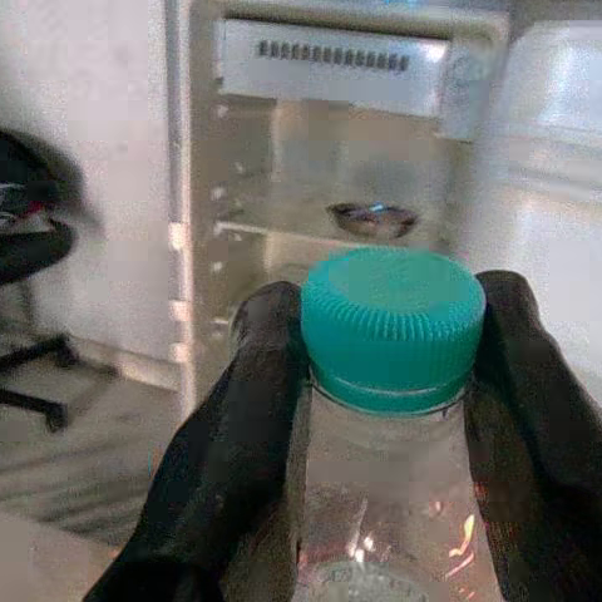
What is the position of the bottle in metres, measured from the camera along the axes x right, y down, z forward?
[0.009, 0.049, 0.106]

